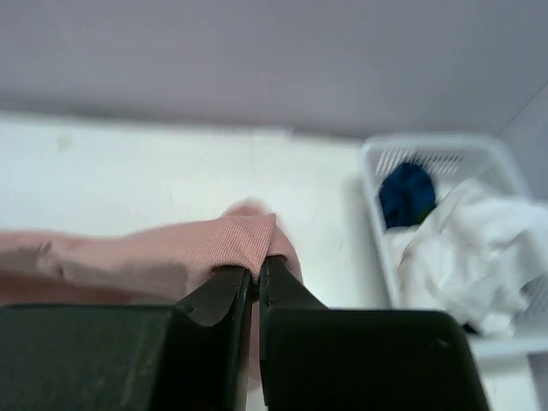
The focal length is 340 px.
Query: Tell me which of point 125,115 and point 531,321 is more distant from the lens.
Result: point 125,115
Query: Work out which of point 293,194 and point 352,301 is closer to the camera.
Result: point 352,301
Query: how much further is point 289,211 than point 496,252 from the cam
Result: 21.3 centimetres
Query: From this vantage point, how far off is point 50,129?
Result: 68.6 centimetres
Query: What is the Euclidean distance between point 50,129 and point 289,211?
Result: 52.5 centimetres
